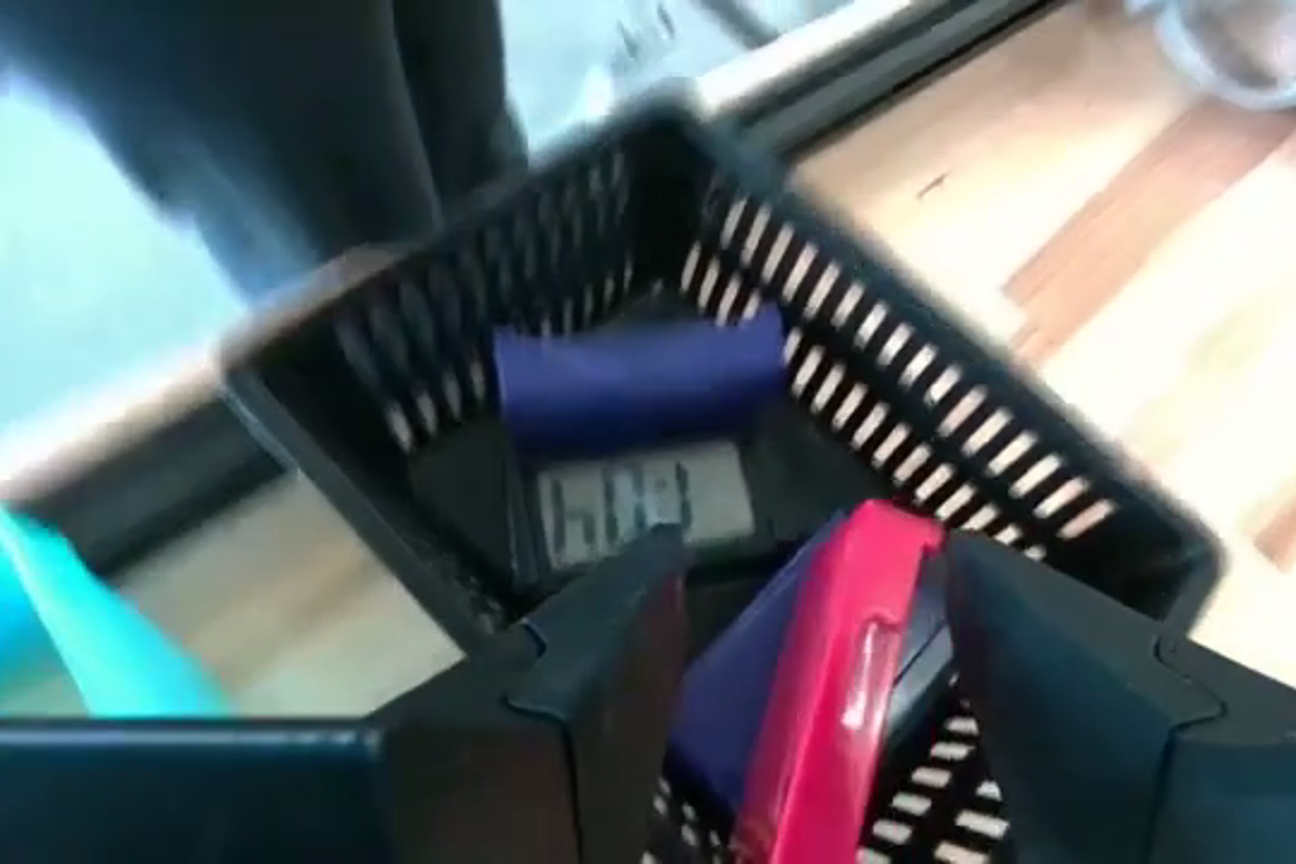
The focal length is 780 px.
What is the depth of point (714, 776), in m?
0.133
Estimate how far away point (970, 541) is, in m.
0.098
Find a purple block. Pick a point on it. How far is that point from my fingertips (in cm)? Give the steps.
Where the fingertips would meet: pixel (816, 575), depth ≈ 11.0 cm
Purple block: pixel (639, 380), depth ≈ 16.8 cm
Ahead = object depth - fingertip depth = 16.8 - 11.0 = 5.8 cm
Right of the fingertips ≈ -3.3 cm
Down from the fingertips ≈ -3.2 cm
Total distance = √(ahead² + right² + down²) = √(5.8² + (-3.3)² + (-3.2)²) = 7.4 cm
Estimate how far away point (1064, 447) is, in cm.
15.9
